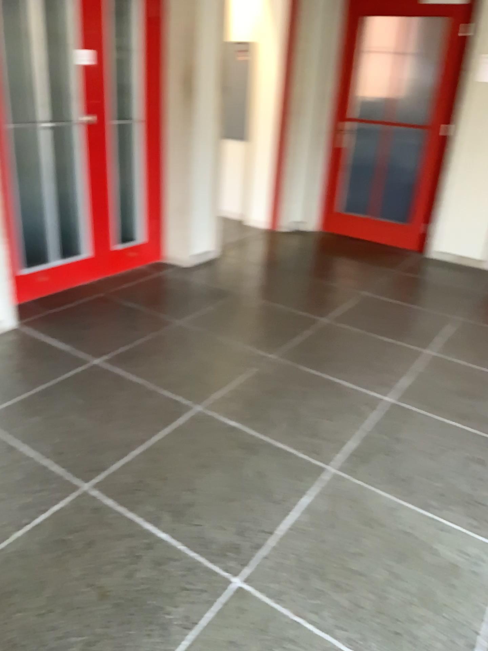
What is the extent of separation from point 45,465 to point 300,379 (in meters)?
1.32

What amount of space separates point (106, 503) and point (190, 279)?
2388 mm

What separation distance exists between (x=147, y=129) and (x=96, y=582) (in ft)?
11.2

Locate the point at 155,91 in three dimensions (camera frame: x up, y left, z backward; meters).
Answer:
(1.70, 0.66, -4.02)

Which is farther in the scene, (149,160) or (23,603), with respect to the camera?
(149,160)

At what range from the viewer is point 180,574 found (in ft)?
5.62

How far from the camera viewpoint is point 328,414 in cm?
259

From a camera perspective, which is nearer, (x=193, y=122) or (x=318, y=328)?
(x=318, y=328)

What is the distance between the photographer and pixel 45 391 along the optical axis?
2.59 meters

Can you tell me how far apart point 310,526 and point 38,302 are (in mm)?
2348

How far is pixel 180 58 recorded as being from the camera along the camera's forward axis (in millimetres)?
3861

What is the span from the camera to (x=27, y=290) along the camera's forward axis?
3.45 metres

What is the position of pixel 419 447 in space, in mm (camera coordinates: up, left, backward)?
(-545, -767, -2406)

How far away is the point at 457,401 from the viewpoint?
109 inches

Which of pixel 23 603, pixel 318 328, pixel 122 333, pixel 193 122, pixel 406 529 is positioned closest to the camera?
pixel 23 603

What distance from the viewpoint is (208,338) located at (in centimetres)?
323

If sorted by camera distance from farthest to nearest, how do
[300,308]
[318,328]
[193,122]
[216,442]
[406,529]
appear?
[193,122]
[300,308]
[318,328]
[216,442]
[406,529]

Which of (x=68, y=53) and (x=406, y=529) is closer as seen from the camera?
(x=406, y=529)

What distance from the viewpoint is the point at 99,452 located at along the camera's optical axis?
87.0 inches

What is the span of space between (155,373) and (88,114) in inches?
71.6

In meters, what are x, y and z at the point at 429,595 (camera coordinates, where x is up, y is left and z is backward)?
(-0.85, -0.58, -1.72)

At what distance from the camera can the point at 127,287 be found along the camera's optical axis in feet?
12.8

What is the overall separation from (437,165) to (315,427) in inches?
133
